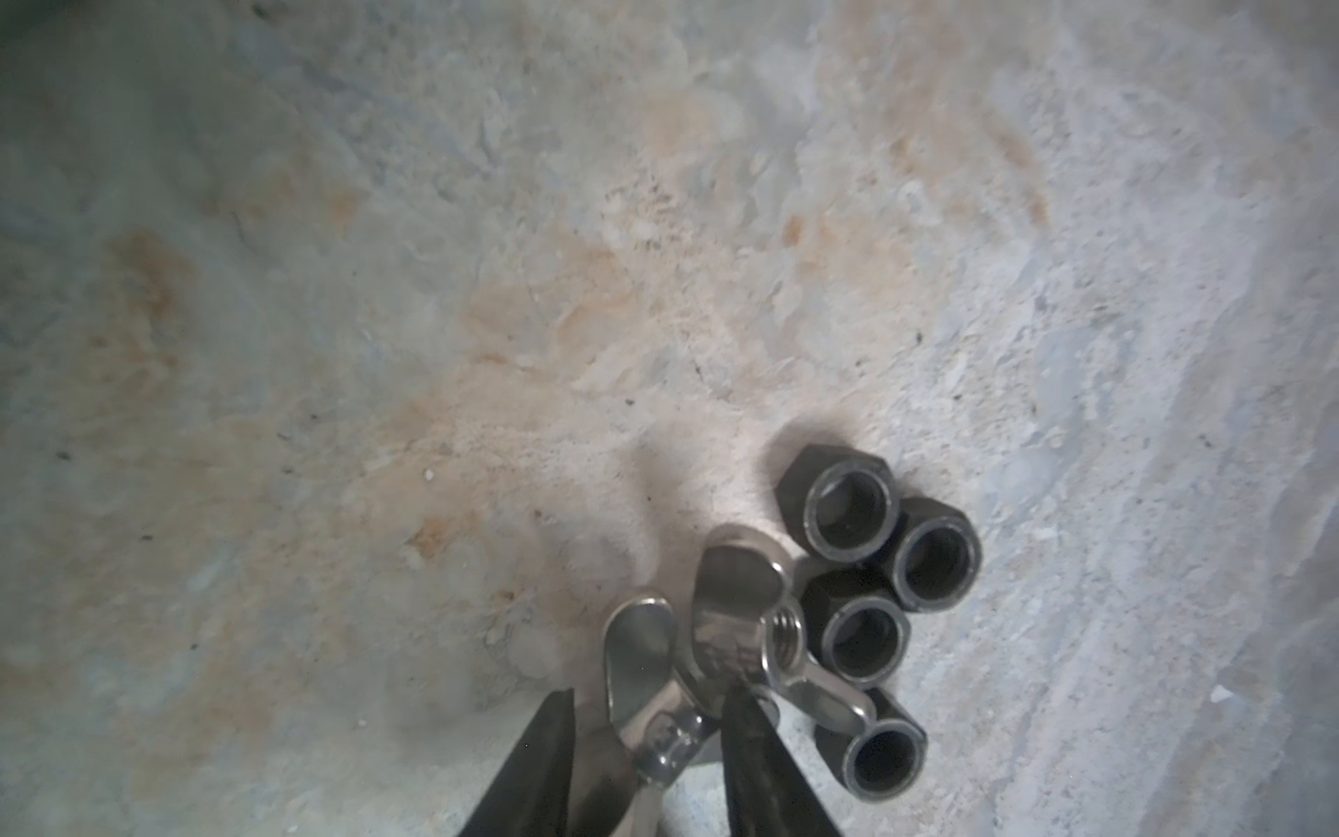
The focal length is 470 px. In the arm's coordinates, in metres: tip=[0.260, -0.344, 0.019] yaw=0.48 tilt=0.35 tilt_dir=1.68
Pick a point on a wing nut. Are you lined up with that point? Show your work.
Wing nut: at (651, 725)
Spot straight below the gripper: (639, 701)
Gap right in the picture ≈ 0.002 m
Gap up in the picture ≈ -0.005 m
Picture right, in the arm's axes = (cos(yaw), sin(yaw)) = (cos(0.48), sin(0.48)) = (0.887, 0.462)
Picture up, in the arm's axes = (-sin(yaw), cos(yaw)) = (-0.462, 0.887)
Move = gap right × picture right + gap up × picture up = 0.002 × (0.887, 0.462) + (-0.005) × (-0.462, 0.887) = (0.004, -0.004) m
New position = tip + move = (0.260, -0.344) + (0.004, -0.004) = (0.264, -0.348) m
Length of the move = √(0.004² + (-0.004)²) = 0.006 m
Lined up (within 0.02 m)? 0.006 < 0.02, so yes
